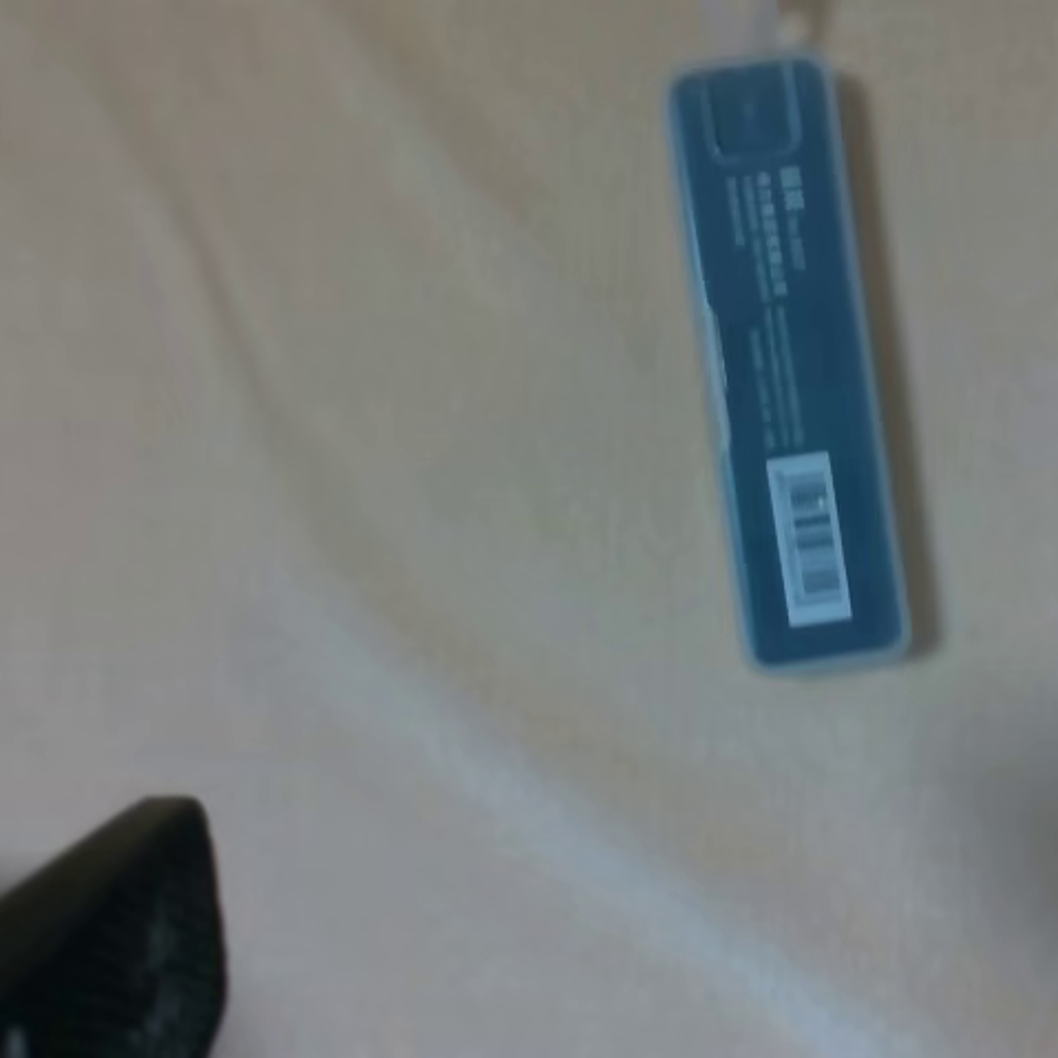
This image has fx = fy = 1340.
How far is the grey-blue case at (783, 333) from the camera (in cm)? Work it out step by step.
True span ≈ 12.2 cm
Opposite edges: (745, 60), (831, 664)
Span in pixels = sqrt((831 - 745)^2 + (664 - 60)^2) = 610 px
Depth = focal length * true span / span in pixels = 1340 * 12.2 / 610 = 26.8 cm
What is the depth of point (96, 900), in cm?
9.6
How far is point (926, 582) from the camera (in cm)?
28.6
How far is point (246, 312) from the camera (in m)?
0.284
